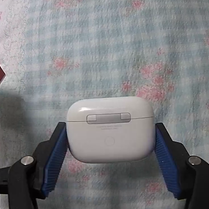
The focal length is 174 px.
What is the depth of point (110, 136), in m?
0.101
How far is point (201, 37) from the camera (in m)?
0.172
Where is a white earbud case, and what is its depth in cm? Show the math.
Position in the image: (110, 130)
Opposite edges: (66, 133), (155, 127)
Apparent size = √((155 − 66)² + (133 − 127)²) = 89 px
True size ≈ 5.6 cm
Depth = focal length × true size ÷ apparent size = 174 × 5.6 ÷ 89 = 10.9 cm
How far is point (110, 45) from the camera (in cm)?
18.2
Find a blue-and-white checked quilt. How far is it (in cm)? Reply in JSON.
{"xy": [137, 16], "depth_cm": 18.3}
